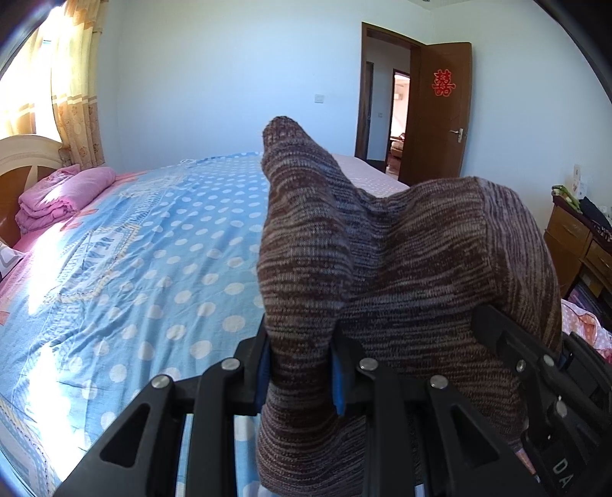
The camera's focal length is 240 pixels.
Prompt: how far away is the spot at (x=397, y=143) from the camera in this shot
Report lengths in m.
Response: Around 4.092 m.

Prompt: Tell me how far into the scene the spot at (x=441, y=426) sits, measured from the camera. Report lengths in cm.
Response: Around 4.4 cm.

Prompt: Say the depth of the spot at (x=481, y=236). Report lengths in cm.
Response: Around 10.0 cm.

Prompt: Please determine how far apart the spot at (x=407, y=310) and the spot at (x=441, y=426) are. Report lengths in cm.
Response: Around 7.6 cm.

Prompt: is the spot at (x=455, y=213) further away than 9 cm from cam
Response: Yes.

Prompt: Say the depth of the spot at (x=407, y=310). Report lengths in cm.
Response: Around 11.4 cm.

